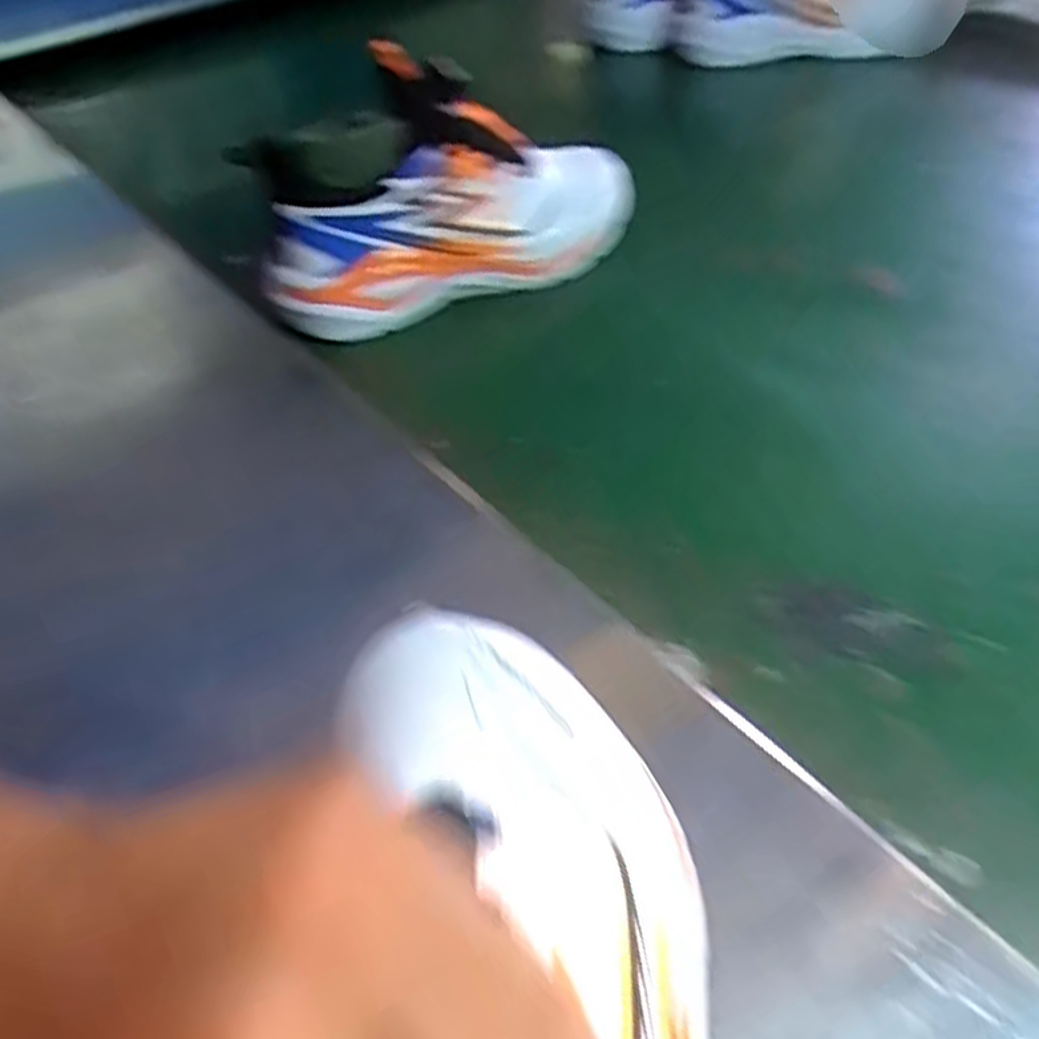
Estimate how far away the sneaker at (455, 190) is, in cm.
61.0
